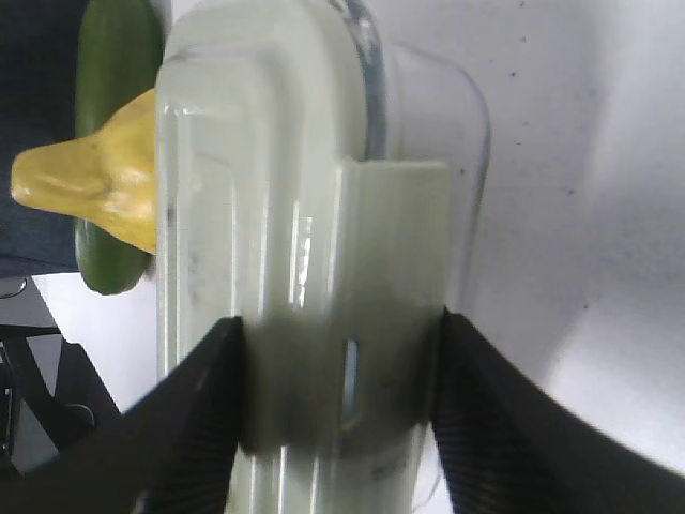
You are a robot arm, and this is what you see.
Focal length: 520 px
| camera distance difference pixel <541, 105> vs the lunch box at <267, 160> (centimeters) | 3.5 |
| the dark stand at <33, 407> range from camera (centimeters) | 55.4 |
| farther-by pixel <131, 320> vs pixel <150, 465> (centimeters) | 29.7 |
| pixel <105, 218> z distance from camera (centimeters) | 20.2 |
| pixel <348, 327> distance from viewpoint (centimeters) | 9.1 |
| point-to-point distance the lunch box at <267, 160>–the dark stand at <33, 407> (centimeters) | 58.5 |
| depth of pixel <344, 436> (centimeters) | 9.6 |
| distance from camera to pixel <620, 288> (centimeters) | 12.3 |
